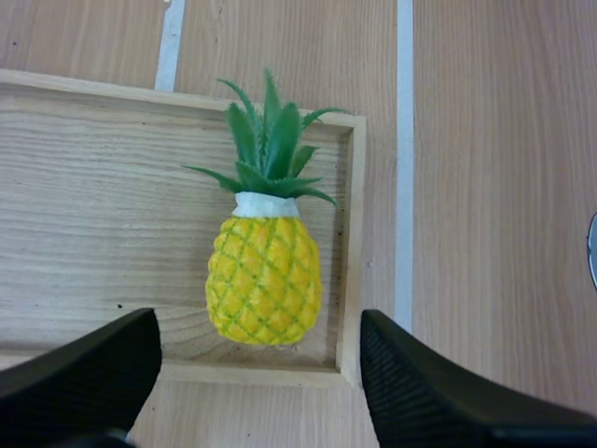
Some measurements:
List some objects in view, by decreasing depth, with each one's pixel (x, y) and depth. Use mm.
1. wooden tray: [102, 220], 209 mm
2. yellow toy pineapple: [263, 284], 159 mm

